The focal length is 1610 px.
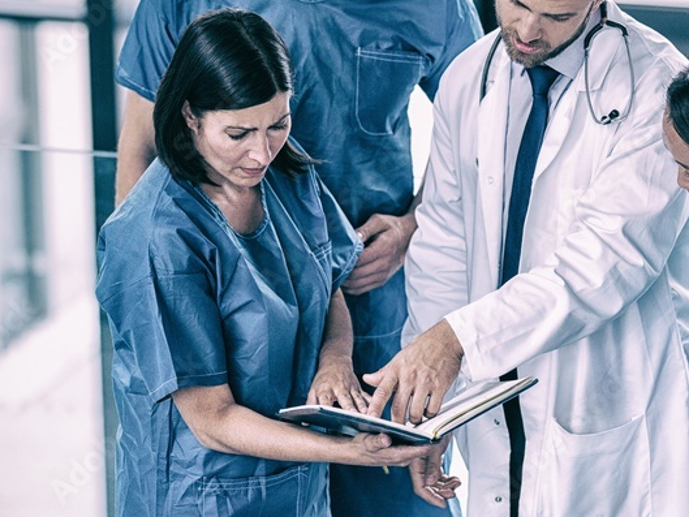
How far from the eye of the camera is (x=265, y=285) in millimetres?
2379

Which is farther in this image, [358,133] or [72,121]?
[72,121]

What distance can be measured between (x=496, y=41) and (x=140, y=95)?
68 cm

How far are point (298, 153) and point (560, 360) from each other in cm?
52

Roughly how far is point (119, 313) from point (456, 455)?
90 centimetres

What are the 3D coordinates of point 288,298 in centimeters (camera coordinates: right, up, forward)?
(-8, -6, 243)

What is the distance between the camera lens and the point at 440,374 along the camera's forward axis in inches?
92.9

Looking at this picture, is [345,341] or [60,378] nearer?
[345,341]

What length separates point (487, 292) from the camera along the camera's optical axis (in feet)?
8.45

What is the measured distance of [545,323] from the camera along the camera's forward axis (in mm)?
2367

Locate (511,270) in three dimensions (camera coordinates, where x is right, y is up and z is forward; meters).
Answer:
(0.26, -0.02, 2.54)

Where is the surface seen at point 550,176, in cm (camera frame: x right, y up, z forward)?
(32, 13, 246)

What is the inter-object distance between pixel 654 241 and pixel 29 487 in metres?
1.58

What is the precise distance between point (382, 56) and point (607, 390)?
0.69 metres

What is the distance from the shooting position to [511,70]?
247 cm

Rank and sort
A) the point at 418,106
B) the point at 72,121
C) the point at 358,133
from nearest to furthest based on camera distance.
the point at 358,133 → the point at 418,106 → the point at 72,121

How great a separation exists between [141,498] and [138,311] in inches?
12.6

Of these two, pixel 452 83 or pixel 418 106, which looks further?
pixel 418 106

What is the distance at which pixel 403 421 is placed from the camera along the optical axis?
233 centimetres

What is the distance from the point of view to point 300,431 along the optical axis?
2324 mm

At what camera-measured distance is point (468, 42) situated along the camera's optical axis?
109 inches

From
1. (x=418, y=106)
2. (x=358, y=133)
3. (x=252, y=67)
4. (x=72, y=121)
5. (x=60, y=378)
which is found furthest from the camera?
(x=72, y=121)

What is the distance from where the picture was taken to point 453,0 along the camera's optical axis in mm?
2758
